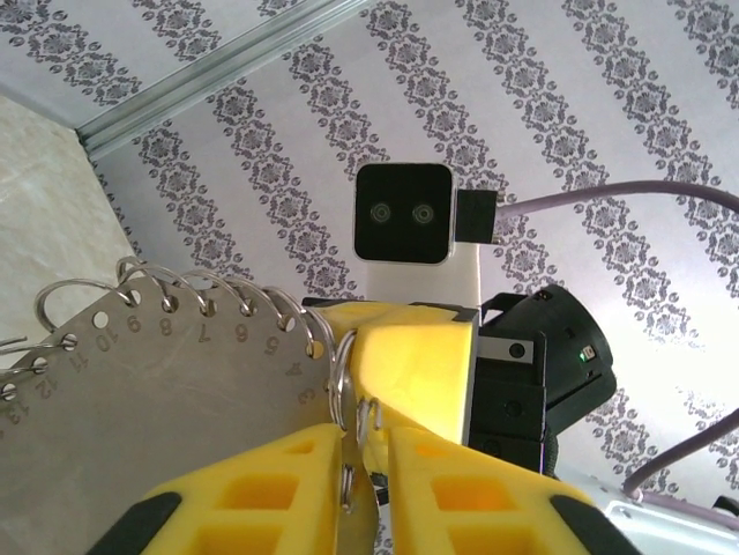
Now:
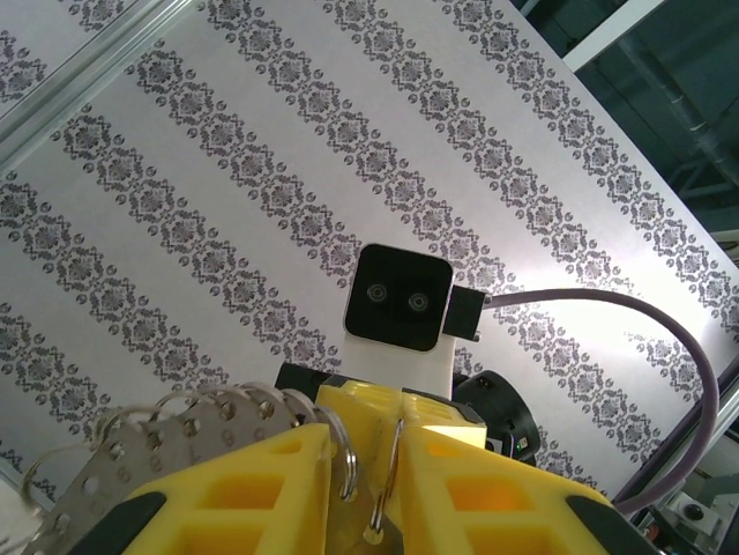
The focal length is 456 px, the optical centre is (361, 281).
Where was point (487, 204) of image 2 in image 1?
[669, 216]
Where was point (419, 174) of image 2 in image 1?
[605, 168]
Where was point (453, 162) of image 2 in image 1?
[643, 166]
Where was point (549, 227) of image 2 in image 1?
[731, 257]
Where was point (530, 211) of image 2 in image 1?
[714, 235]
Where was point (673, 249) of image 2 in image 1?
out of view
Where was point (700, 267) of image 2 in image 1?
out of view
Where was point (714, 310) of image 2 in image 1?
out of view
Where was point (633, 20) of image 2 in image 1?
out of view
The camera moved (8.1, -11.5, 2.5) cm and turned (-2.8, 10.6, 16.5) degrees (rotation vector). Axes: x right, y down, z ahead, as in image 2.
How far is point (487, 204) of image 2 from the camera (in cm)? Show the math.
Same point in image 1: (669, 216)
Lens distortion: small
With the camera's turn undone = (669, 216) rotated by (2.8, -10.6, -16.5) degrees = (532, 134)
Shift in y = 134 − 204 = -70 px
Pixels from centre = 134 − 281 = -147 px
Depth = (focal length × move down − pixels from centre × move ahead) ÷ shift = (456 × (-11.5) − (-147) × 2.5) ÷ (-70) = (-5244 − (-367.5)) ÷ (-70) = -4876.5 ÷ (-70) = 69.7 cm
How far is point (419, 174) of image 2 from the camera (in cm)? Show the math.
Same point in image 1: (605, 168)
Lens distortion: small
With the camera's turn undone = (605, 168) rotated by (2.8, -10.6, -16.5) degrees = (468, 103)
Shift in y = 103 − 174 = -71 px
Pixels from centre = 103 − 281 = -178 px
Depth = (focal length × move down − pixels from centre × move ahead) ÷ shift = (456 × (-11.5) − (-178) × 2.5) ÷ (-71) = (-5244 − (-445)) ÷ (-71) = -4799 ÷ (-71) = 67.6 cm
